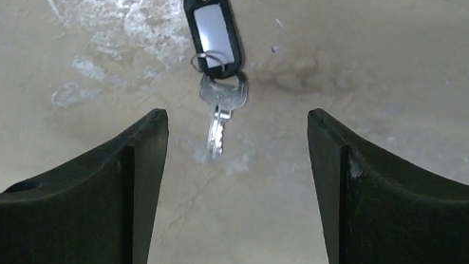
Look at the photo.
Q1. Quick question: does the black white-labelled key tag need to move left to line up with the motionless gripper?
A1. No

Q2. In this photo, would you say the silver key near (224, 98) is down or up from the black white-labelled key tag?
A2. Down

